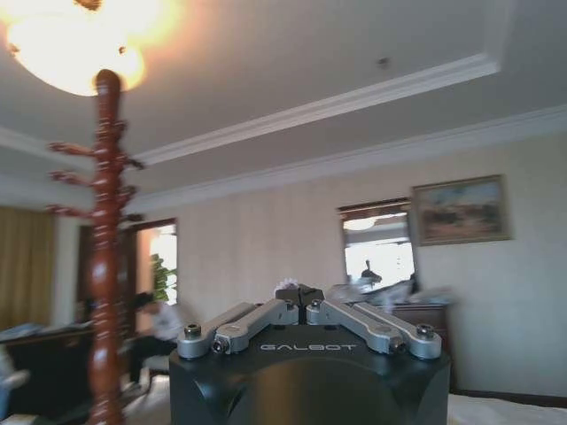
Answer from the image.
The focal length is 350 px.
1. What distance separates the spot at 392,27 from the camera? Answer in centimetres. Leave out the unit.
212.2
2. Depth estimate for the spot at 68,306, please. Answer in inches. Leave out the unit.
177.0
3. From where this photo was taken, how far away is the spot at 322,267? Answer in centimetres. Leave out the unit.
385.4
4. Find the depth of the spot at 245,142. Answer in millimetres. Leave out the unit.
3458
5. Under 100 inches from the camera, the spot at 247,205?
No.
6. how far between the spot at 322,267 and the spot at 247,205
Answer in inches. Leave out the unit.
49.8
